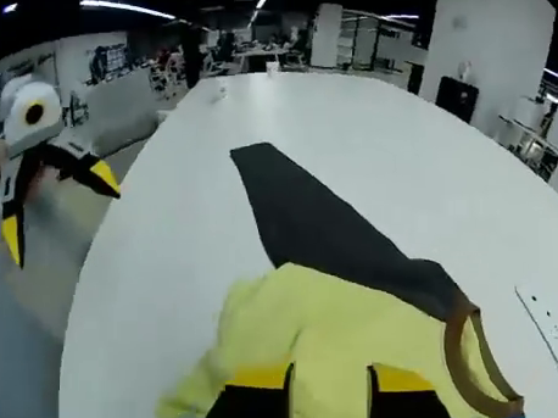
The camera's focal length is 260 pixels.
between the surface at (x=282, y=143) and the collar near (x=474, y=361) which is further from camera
The surface at (x=282, y=143).

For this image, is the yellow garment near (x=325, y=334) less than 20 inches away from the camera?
Yes.

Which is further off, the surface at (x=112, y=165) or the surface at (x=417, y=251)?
The surface at (x=112, y=165).

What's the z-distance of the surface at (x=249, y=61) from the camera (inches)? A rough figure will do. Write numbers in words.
One hundred eighty inches.

